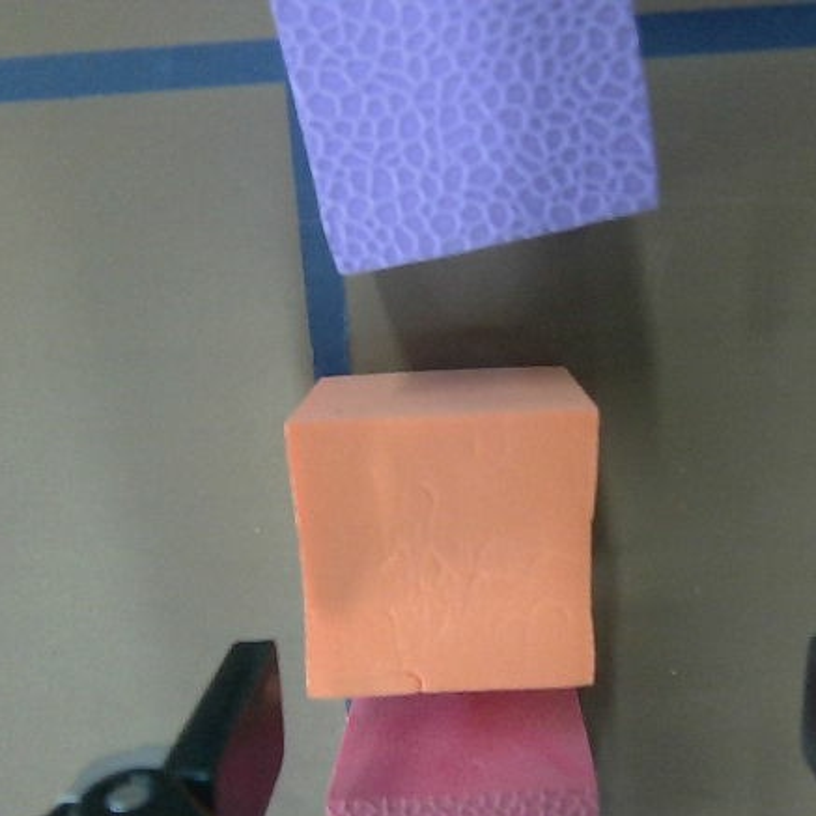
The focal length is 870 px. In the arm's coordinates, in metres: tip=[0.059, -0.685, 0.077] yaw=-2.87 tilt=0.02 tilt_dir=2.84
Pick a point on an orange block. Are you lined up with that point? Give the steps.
Orange block: at (445, 484)
Going straight down, the gripper lands at: (534, 612)
Offset right in the image ≈ -0.018 m
Offset up in the image ≈ 0.028 m
Image right, in the arm's axes = (cos(yaw), sin(yaw)) = (cos(-2.87), sin(-2.87)) = (-0.963, -0.268)
Image up, in the arm's axes = (-sin(yaw), cos(yaw)) = (0.268, -0.963)
Move = offset right × image right + offset up × image up = -0.018 × (-0.963, -0.268) + 0.028 × (0.268, -0.963) = (0.025, -0.022) m
Target = tip + move = (0.059, -0.685) + (0.025, -0.022) = (0.084, -0.707) m
Distance to move = √(0.025² + (-0.022)²) = 0.033 m
Lined up (within 0.02 m)? 0.033 ≥ 0.02, so no
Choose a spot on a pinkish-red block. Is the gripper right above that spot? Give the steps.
Pinkish-red block: at (460, 792)
Going straight down, the gripper lands at: (534, 612)
Offset right in the image ≈ -0.017 m
Offset up in the image ≈ -0.045 m
Image right, in the arm's axes = (cos(yaw), sin(yaw)) = (cos(-2.87), sin(-2.87)) = (-0.963, -0.268)
Image up, in the arm's axes = (-sin(yaw), cos(yaw)) = (0.268, -0.963)
Move = offset right × image right + offset up × image up = -0.017 × (-0.963, -0.268) + (-0.045) × (0.268, -0.963) = (0.004, 0.048) m
Target = tip + move = (0.059, -0.685) + (0.004, 0.048) = (0.063, -0.637) m
Distance to move = √(0.004² + 0.048²) = 0.048 m
Lined up (within 0.02 m)? 0.048 ≥ 0.02, so no
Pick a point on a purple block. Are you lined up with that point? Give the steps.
Purple block: at (469, 126)
Going straight down, the gripper lands at: (534, 612)
Offset right in the image ≈ -0.011 m
Offset up in the image ≈ 0.093 m
Image right, in the arm's axes = (cos(yaw), sin(yaw)) = (cos(-2.87), sin(-2.87)) = (-0.963, -0.268)
Image up, in the arm's axes = (-sin(yaw), cos(yaw)) = (0.268, -0.963)
Move = offset right × image right + offset up × image up = -0.011 × (-0.963, -0.268) + 0.093 × (0.268, -0.963) = (0.036, -0.087) m
Target = tip + move = (0.059, -0.685) + (0.036, -0.087) = (0.095, -0.772) m
Distance to move = √(0.036² + (-0.087)²) = 0.094 m
Lined up (within 0.02 m)? 0.094 ≥ 0.02, so no
